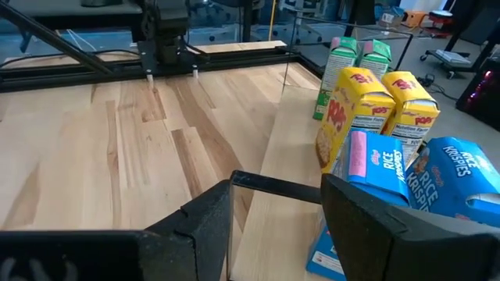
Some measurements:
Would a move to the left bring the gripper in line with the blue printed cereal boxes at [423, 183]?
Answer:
no
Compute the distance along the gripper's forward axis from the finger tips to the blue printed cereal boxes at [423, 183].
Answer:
Approximately 9.0 cm.
